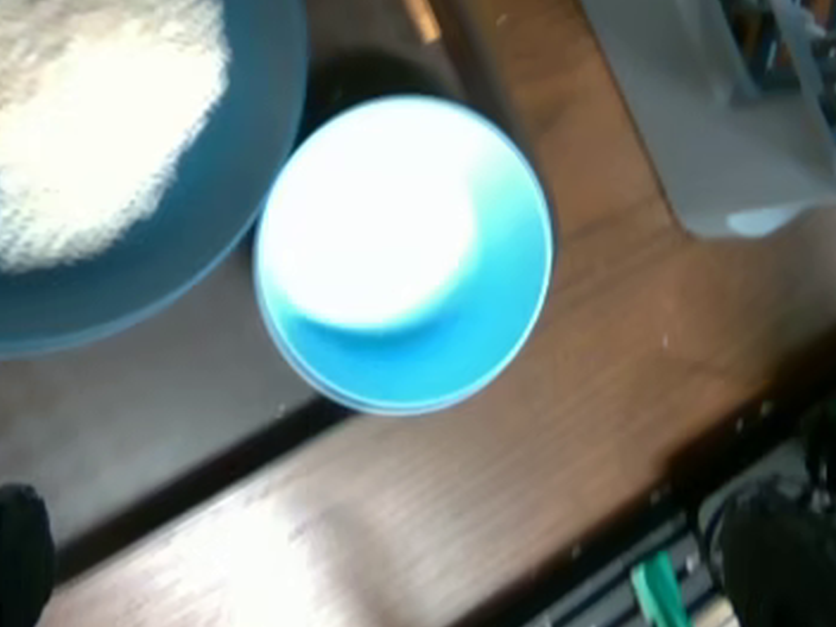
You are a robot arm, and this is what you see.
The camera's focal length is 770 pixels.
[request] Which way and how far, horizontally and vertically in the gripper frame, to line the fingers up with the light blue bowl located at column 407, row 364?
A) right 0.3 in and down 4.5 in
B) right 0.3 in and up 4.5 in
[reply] A
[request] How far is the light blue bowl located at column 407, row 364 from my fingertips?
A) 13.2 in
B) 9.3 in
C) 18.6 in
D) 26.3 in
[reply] B
